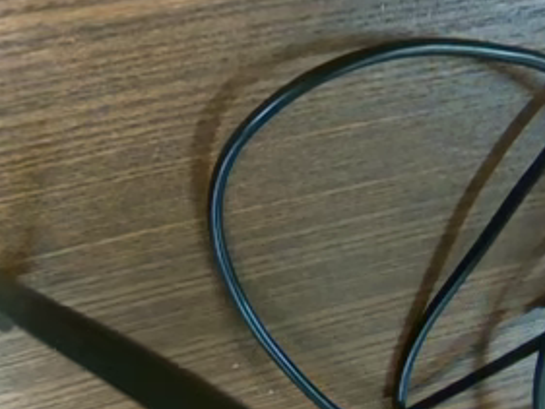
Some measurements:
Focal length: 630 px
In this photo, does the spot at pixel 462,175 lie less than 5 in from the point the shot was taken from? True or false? False
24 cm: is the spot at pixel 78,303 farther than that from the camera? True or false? False
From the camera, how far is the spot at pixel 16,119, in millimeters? 120 mm
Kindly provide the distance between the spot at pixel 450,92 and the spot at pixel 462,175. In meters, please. 0.022 m
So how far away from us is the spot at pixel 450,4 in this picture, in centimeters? 14.6 cm
